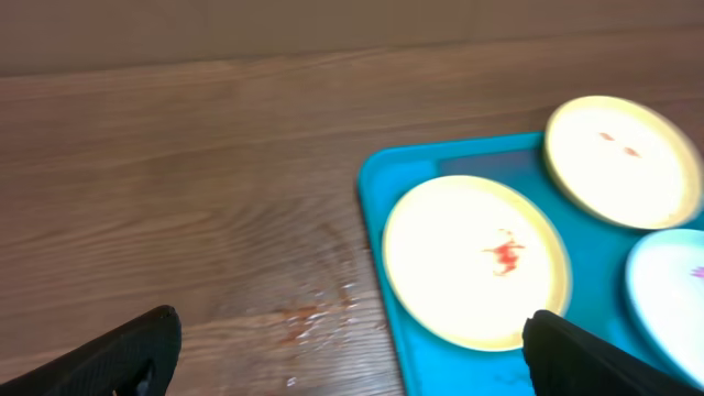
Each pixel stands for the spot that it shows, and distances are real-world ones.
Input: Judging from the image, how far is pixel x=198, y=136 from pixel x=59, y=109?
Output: 18.9 centimeters
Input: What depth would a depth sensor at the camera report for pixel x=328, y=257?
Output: 37.3 centimeters
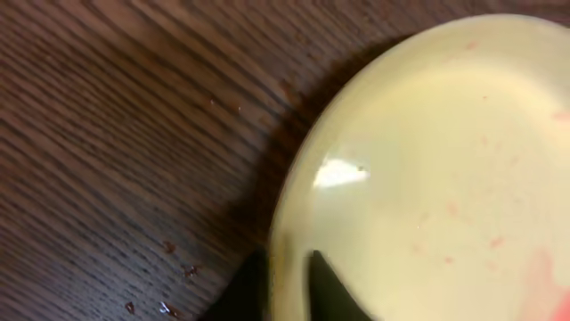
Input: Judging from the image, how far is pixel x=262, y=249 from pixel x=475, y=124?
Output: 10.2 centimeters
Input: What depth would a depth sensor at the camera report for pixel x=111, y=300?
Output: 11.1 centimeters
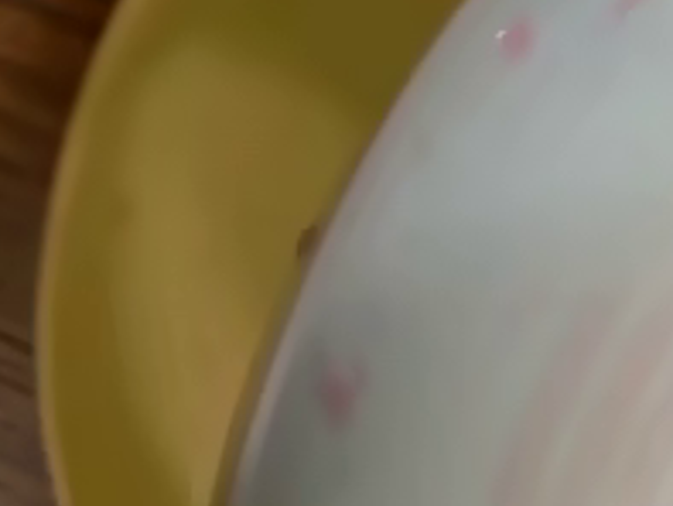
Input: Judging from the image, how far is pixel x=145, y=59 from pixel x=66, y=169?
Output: 1.9 centimeters
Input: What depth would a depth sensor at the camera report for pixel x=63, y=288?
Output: 15.7 centimeters
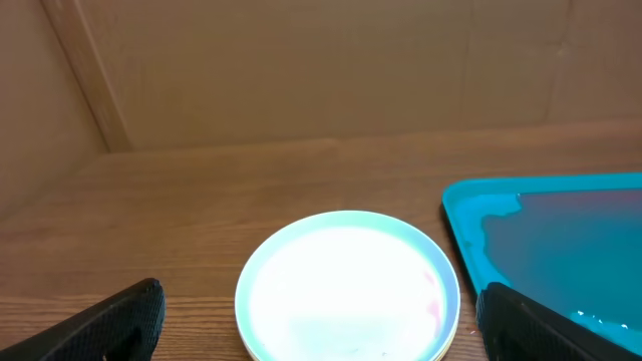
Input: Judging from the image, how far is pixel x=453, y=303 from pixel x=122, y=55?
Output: 67.4 centimeters
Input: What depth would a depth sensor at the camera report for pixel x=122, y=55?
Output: 60.0 centimeters
